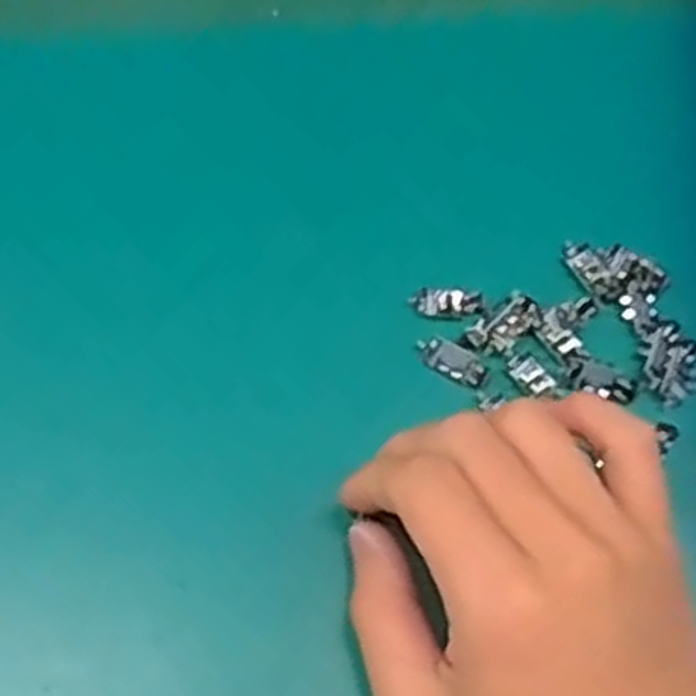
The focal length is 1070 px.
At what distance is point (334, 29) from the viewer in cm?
44.2

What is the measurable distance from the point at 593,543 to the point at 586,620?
0.073 ft

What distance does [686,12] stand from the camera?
17.46 inches

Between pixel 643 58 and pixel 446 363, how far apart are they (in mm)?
153

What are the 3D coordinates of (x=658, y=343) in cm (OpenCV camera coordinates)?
(10.8, -0.1, 38.3)

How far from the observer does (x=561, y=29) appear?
1.459 ft

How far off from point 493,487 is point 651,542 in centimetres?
4.9

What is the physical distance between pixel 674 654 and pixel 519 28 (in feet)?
0.855

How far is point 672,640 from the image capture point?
0.297 metres

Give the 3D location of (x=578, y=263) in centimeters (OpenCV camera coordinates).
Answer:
(8.3, -3.1, 39.8)

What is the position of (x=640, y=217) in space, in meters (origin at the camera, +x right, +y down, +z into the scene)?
(0.107, -0.048, 0.404)

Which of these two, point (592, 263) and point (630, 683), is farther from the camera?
point (592, 263)

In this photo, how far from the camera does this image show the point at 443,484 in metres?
0.300

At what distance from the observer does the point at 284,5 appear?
447mm

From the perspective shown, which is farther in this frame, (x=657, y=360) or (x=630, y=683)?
(x=657, y=360)

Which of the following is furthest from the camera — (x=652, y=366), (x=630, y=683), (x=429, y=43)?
(x=429, y=43)

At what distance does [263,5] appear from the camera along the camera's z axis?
446 millimetres

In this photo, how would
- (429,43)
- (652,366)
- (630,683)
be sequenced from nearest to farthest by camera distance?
(630,683) → (652,366) → (429,43)

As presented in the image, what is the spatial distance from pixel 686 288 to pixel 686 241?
0.019 metres

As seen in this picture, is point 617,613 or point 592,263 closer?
point 617,613

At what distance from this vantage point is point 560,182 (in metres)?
0.413

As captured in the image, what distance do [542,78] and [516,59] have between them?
0.013 meters

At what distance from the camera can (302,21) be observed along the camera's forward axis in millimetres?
443
